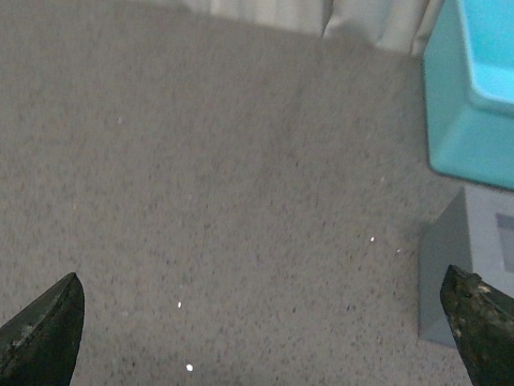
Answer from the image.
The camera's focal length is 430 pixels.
Operator: Distance from the jaw tips to the box seen at (482, 107) along the approach axis?
Robot: 0.270 m
Operator: Please say if the box seen at (482, 107) is on the left or right of the tool.
Robot: Right
